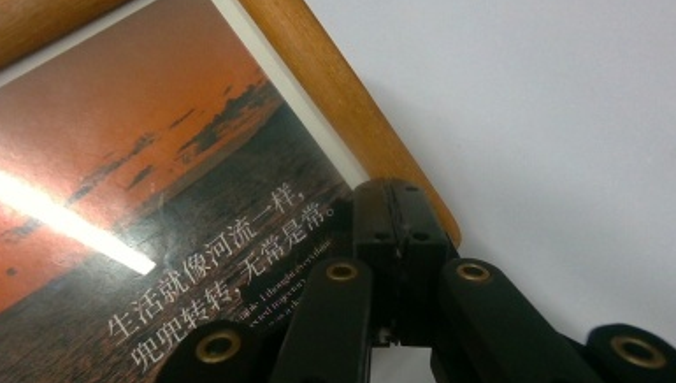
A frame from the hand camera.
front-most of point (304, 245), point (409, 299)	point (409, 299)
spatial distance point (178, 150) to point (72, 208) (mm)	30
point (72, 208) distance from lens (mm)	99
point (102, 224) → point (136, 76) length (mm)	42
point (102, 224) depth from viewpoint (mm)	99
point (136, 76) observed depth (mm)	109
